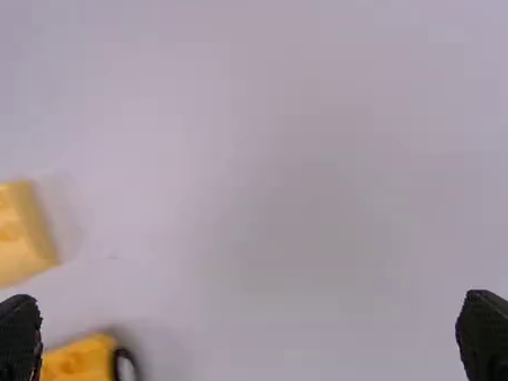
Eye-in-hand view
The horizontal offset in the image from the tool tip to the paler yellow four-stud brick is 12.0cm to the left.
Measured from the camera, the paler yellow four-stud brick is 21.7cm away.
